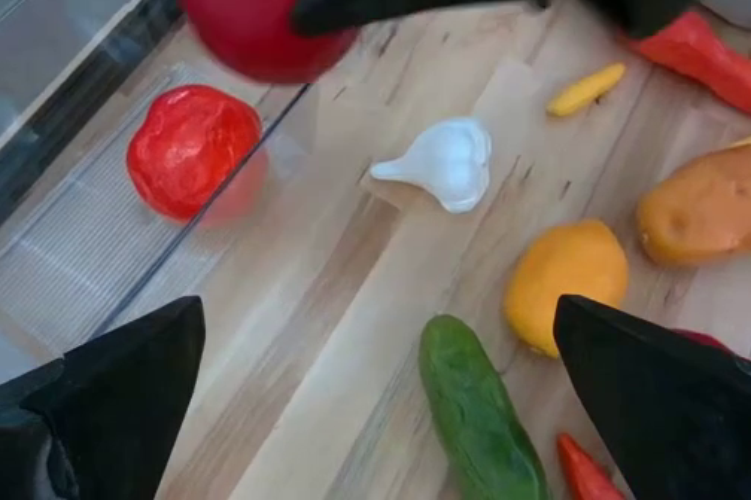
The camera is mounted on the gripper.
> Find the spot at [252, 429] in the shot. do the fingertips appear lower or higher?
higher
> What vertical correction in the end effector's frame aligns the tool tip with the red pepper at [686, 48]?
up: 6.6 centimetres
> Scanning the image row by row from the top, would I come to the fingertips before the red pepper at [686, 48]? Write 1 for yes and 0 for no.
0
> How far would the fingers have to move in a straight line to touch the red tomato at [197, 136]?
approx. 19.1 centimetres
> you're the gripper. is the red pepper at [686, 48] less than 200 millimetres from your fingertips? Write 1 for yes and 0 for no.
0
